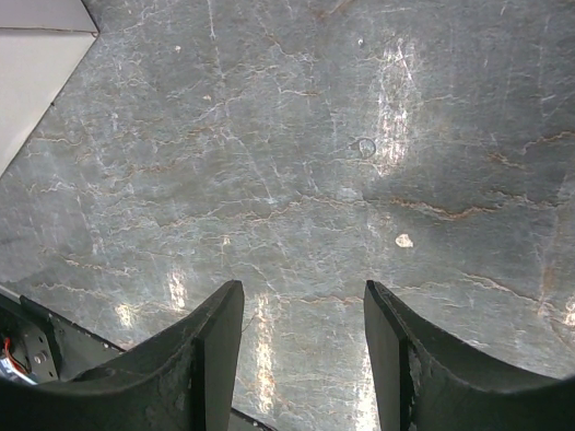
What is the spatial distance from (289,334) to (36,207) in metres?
0.23

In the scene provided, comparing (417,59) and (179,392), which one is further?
(417,59)

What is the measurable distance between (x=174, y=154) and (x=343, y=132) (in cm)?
10.1

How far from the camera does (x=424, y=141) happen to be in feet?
0.51

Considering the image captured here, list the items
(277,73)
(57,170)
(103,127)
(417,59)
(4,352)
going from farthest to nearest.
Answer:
(4,352) > (57,170) > (103,127) > (277,73) > (417,59)

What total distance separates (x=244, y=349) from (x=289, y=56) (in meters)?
0.17

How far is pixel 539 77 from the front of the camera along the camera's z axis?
5.10 inches

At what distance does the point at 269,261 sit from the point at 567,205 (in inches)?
5.26

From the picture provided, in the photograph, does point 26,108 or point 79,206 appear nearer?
point 26,108

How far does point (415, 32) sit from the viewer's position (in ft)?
0.48

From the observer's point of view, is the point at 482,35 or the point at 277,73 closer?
the point at 482,35

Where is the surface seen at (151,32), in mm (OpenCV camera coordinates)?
(-65, -88, 211)

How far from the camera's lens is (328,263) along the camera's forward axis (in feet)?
0.65

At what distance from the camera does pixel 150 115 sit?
230mm

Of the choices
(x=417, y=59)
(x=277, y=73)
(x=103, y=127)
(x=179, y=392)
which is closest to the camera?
(x=179, y=392)

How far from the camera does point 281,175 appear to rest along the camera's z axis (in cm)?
19.6

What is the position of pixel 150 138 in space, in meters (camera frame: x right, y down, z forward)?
(-0.074, -0.041, 0.236)

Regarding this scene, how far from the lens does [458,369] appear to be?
7.2 centimetres

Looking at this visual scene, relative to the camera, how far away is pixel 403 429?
8.7cm

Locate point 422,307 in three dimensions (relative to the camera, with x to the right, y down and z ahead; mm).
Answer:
(58, 39, 178)

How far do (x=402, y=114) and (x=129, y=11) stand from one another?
0.479 ft

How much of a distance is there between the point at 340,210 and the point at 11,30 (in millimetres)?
166

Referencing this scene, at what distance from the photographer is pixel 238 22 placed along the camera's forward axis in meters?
0.18
